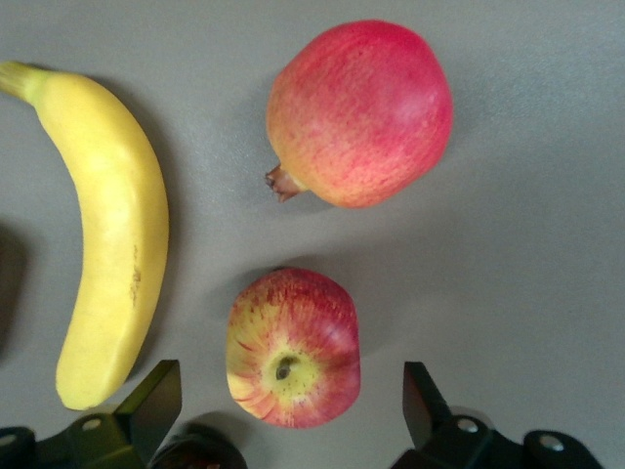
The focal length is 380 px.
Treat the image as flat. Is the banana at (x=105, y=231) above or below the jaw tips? Above.
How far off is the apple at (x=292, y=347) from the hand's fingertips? 0.6 inches.
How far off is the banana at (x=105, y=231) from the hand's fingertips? 4.4 inches.
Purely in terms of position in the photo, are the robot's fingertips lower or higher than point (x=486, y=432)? Higher.
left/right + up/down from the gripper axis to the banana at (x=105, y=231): 3.5 inches to the left, 2.5 inches up.
